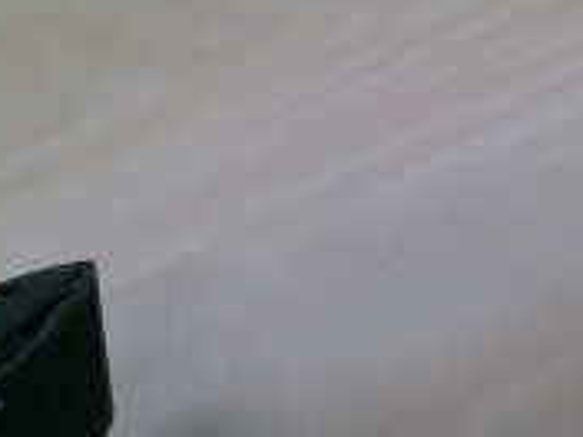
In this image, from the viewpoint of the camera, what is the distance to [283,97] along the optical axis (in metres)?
0.144

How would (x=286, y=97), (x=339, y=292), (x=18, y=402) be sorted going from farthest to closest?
(x=286, y=97), (x=339, y=292), (x=18, y=402)

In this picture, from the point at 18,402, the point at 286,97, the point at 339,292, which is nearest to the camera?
the point at 18,402

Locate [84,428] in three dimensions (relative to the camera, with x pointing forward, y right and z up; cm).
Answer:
(8.7, -2.4, -2.5)

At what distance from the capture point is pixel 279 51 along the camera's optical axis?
150mm

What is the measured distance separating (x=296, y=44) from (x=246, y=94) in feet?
0.051

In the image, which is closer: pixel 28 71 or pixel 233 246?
pixel 233 246

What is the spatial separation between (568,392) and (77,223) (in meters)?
0.091

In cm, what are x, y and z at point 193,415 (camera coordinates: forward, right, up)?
(11.7, -1.5, -3.2)

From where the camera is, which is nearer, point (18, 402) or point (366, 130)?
point (18, 402)

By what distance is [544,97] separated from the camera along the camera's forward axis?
139mm

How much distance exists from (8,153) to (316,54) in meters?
0.062

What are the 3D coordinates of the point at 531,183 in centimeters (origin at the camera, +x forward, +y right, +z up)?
(13.1, 4.5, 0.7)

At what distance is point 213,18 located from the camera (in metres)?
0.155

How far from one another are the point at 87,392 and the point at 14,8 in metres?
0.102

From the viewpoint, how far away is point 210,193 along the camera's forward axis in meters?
0.136

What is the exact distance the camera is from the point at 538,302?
0.120 m

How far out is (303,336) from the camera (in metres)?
0.121

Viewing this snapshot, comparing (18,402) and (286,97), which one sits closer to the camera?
(18,402)

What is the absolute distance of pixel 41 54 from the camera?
154 millimetres

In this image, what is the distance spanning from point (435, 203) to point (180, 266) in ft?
0.154

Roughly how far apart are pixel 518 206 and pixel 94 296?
0.252 ft

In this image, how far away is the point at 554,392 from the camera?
112 millimetres
